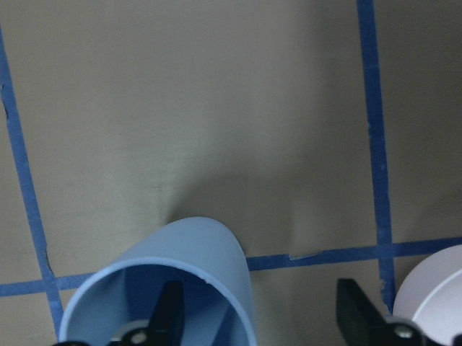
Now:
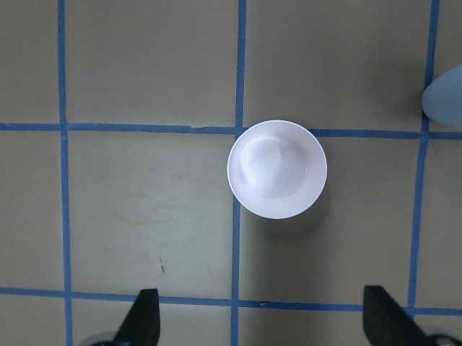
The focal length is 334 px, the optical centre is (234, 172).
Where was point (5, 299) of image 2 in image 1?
out of view
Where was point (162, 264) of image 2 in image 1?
out of view
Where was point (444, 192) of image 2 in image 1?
out of view
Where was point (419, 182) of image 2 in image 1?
out of view
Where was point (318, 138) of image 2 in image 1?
out of view
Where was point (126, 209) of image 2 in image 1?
out of view
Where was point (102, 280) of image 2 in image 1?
out of view
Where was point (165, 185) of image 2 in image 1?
out of view
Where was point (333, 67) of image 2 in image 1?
out of view
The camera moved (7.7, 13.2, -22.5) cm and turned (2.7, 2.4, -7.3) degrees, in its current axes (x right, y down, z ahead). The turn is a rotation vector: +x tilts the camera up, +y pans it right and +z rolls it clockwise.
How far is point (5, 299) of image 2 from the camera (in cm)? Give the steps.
In image 1: out of view, so can't triangulate
Estimated depth ≈ 48.9 cm
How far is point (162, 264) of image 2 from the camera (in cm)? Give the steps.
In image 1: out of view, so can't triangulate
Estimated depth ≈ 47.1 cm
